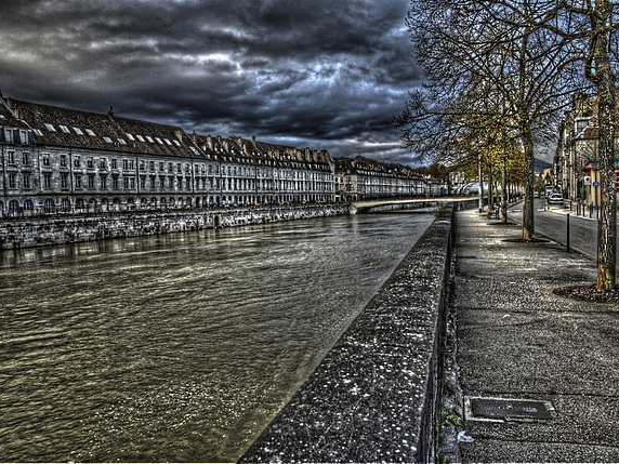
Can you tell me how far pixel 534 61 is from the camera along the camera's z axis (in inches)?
313

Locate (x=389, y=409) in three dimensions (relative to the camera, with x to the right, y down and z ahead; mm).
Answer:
(406, 909, 2321)

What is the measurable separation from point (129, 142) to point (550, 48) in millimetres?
61067

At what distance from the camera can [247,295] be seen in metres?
13.4

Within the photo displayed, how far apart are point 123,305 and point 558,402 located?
11418 mm

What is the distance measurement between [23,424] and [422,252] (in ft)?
24.4

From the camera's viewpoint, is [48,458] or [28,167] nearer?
[48,458]

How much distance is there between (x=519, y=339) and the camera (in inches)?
229

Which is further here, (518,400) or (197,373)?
(197,373)

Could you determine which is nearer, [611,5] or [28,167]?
[611,5]

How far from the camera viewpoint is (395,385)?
2.65m

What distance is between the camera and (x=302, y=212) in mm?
68248

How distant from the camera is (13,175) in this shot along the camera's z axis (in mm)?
46365

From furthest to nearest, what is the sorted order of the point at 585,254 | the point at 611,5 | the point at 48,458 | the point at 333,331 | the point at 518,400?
the point at 585,254 > the point at 333,331 > the point at 611,5 > the point at 48,458 > the point at 518,400

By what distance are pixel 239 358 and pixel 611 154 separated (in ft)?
23.5

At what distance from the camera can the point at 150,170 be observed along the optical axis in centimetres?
6232

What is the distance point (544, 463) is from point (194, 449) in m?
3.53

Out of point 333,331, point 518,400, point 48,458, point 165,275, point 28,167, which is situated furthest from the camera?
point 28,167

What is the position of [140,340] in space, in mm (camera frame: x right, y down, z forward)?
(-3523, 2251, 9276)

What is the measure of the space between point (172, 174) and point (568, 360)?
217 feet

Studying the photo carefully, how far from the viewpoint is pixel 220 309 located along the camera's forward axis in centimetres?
1178

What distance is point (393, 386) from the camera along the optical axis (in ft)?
8.63

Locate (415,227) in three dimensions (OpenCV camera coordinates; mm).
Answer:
(9971, -403, 43028)
